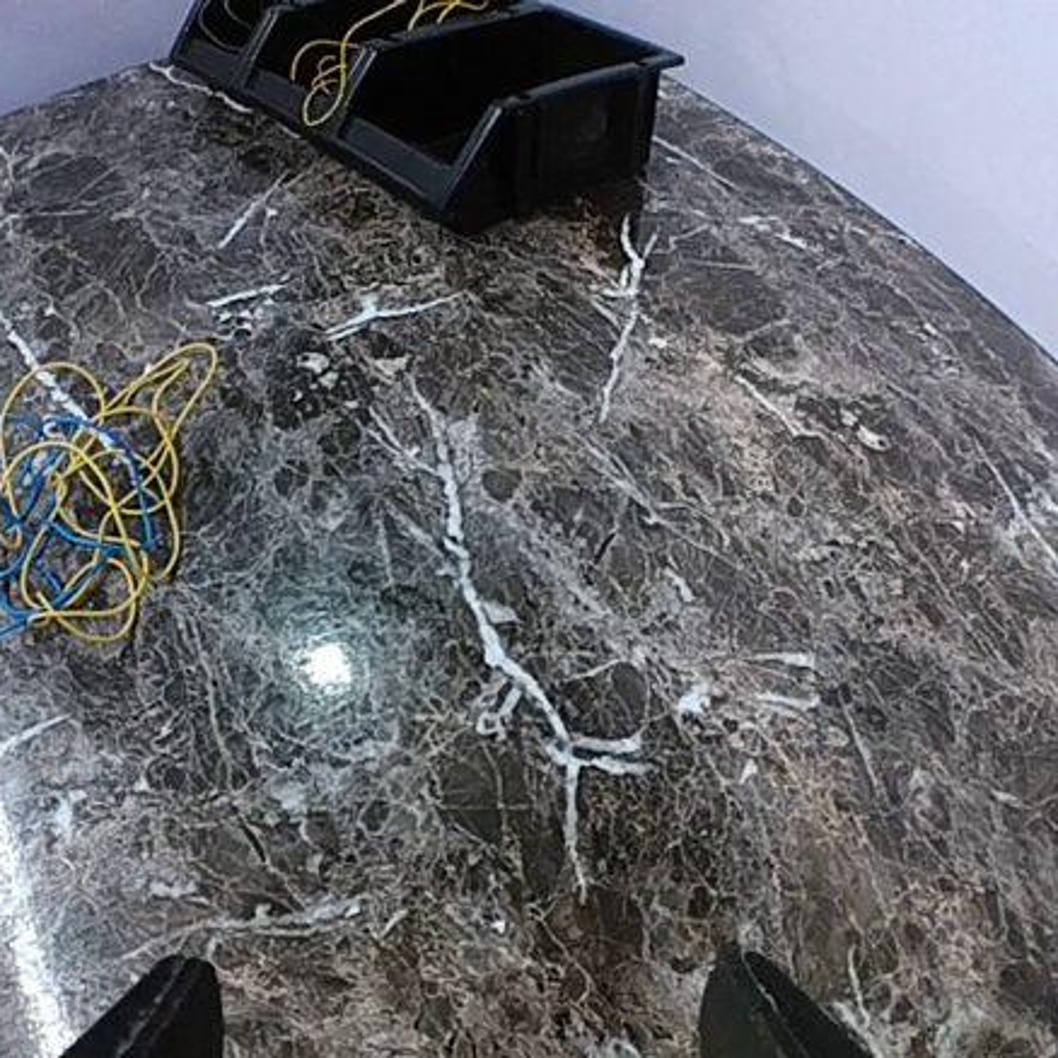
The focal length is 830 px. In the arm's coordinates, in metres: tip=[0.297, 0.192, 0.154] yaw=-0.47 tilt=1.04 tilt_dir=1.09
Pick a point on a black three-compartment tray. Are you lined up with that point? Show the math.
Black three-compartment tray: at (477, 158)
Going straight down, the gripper lands at: (453, 1044)
Offset right in the picture ≈ 0.009 m
Offset up in the picture ≈ 0.371 m
Picture right, in the arm's axes = (cos(yaw), sin(yaw)) = (cos(-0.47), sin(-0.47)) = (0.892, -0.453)
Picture up, in the arm's axes = (-sin(yaw), cos(yaw)) = (0.453, 0.892)
Move = offset right · picture right + offset up · picture up = 0.009 · (0.892, -0.453) + 0.371 · (0.453, 0.892) = (0.176, 0.327) m
Target = tip + move = (0.297, 0.192) + (0.176, 0.327) = (0.473, 0.519) m
Distance to move = √(0.176² + 0.327²) = 0.371 m
Lined up (within 0.02 m)? 0.371 ≥ 0.02, so no
